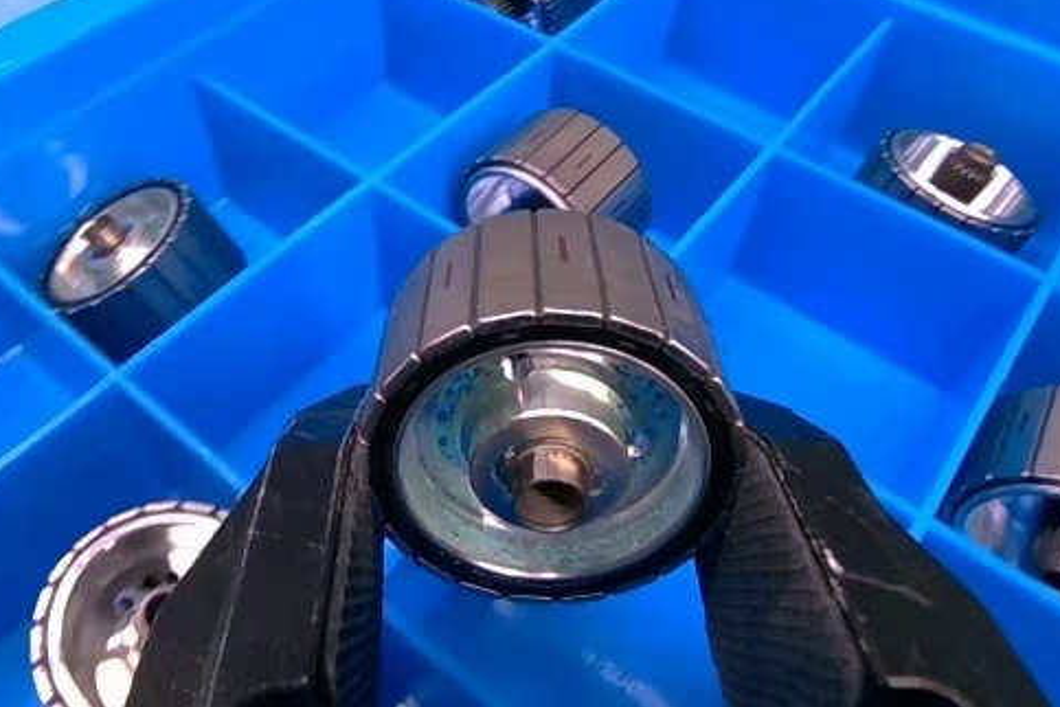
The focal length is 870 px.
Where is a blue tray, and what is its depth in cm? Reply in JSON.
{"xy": [288, 62], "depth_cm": 19.0}
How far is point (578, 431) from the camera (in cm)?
8.0
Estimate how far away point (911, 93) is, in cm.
18.6
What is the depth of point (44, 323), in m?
0.137
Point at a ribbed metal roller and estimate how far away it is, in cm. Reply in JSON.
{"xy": [551, 418], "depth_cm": 7.9}
